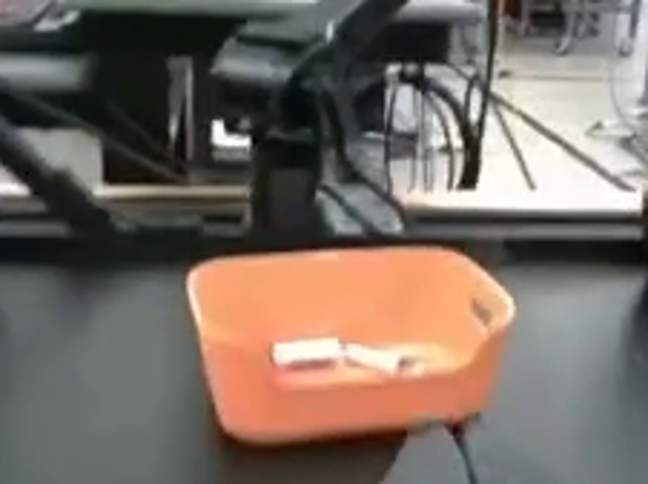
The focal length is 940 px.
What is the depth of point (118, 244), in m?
0.674
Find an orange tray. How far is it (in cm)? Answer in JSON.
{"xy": [348, 336], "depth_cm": 54.0}
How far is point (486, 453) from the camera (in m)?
0.097
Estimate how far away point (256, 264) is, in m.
0.513
